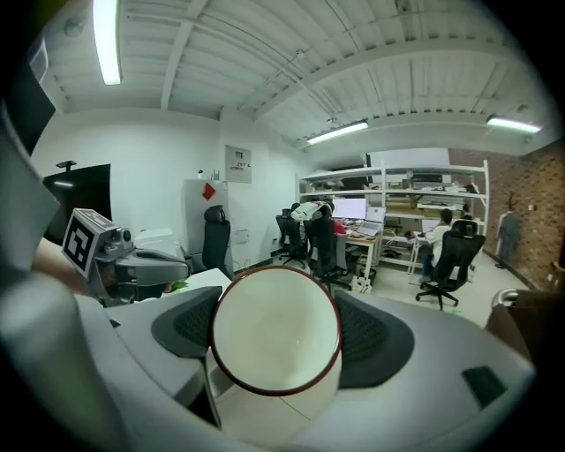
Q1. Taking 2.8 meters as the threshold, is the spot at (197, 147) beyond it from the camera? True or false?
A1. False.

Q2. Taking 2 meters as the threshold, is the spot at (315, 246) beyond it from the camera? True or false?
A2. False.

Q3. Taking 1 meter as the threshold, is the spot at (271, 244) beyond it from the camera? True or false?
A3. True.

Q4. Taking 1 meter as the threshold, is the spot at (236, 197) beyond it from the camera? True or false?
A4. True.

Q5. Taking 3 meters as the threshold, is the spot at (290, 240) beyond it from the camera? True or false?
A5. False.

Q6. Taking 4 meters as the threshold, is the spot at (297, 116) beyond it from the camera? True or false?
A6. False.

